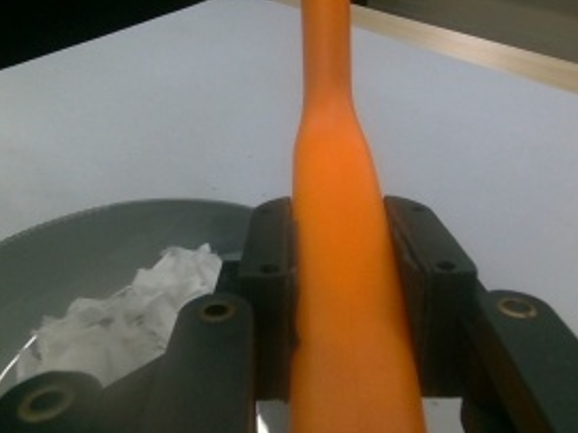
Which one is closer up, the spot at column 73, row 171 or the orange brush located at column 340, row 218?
orange brush located at column 340, row 218

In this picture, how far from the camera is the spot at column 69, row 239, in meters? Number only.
0.182

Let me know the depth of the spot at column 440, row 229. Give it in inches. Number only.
3.6

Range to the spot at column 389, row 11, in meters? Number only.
1.537

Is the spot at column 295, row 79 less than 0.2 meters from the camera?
no

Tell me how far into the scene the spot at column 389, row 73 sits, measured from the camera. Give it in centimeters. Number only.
35.2

